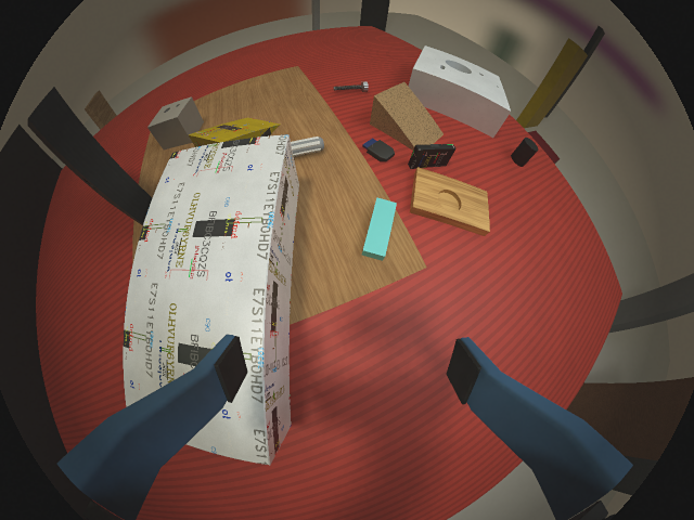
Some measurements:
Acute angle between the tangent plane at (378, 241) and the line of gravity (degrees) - 90 deg
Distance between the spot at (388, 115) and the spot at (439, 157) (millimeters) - 84 mm
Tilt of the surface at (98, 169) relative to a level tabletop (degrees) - 90 deg
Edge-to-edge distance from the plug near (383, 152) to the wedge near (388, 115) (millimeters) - 25 mm
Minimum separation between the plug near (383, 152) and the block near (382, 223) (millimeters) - 63 mm
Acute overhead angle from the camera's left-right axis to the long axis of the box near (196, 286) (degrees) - 89 deg
